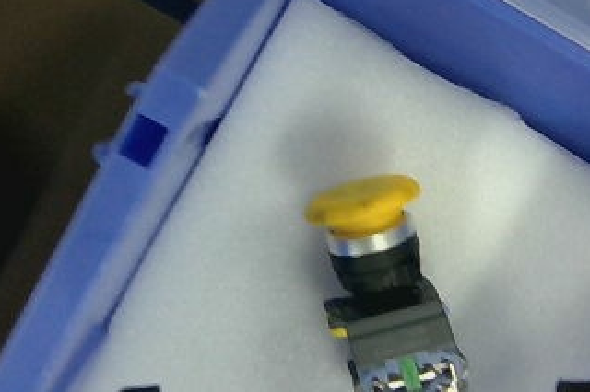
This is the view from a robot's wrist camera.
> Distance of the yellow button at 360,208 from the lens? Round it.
about 29 cm
